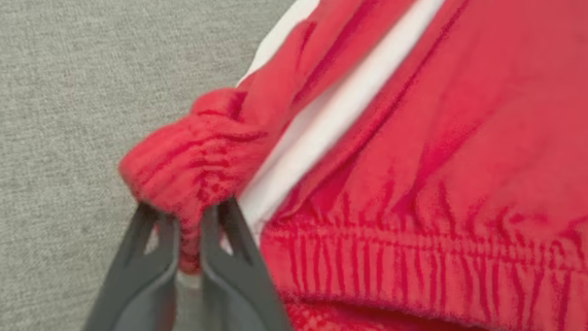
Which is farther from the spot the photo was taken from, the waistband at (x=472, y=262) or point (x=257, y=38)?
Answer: point (x=257, y=38)
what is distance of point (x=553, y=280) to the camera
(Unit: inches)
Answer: 4.2
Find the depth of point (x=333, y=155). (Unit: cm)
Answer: 13.4
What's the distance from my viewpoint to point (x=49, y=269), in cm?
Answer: 12.4
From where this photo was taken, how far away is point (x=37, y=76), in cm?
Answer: 16.7
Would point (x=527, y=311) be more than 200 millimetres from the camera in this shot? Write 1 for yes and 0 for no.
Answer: 0
